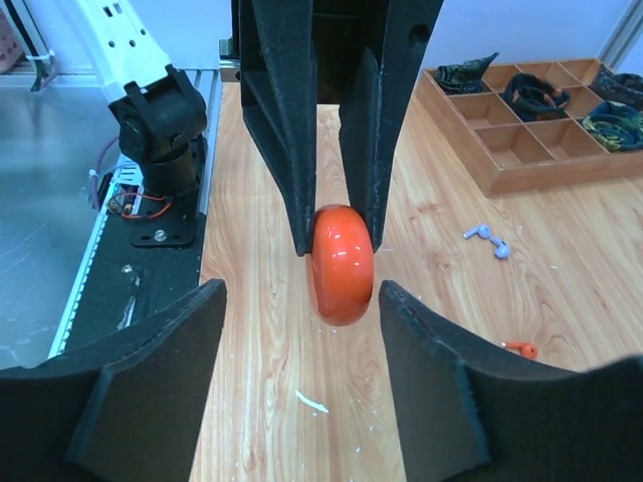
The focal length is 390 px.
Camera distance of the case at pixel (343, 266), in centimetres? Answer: about 13.8 centimetres
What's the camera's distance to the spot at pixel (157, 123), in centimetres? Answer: about 38.5 centimetres
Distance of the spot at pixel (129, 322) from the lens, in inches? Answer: about 15.0 inches
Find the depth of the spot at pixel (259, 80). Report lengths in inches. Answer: about 6.3 inches
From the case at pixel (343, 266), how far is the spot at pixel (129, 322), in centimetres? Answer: about 32.1 centimetres
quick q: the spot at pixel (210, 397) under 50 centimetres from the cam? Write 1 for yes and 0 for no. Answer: 1
